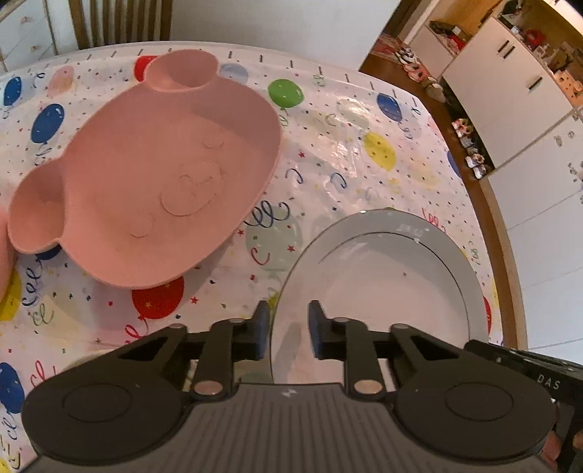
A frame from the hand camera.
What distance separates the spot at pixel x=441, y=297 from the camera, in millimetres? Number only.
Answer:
213
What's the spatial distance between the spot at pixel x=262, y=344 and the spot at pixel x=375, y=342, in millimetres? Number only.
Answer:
42
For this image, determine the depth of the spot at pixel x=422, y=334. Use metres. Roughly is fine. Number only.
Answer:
0.09
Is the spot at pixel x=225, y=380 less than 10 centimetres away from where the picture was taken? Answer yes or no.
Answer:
Yes.
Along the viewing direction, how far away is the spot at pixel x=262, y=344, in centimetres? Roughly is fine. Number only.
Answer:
10
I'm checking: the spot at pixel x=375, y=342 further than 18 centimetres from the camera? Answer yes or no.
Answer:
No.
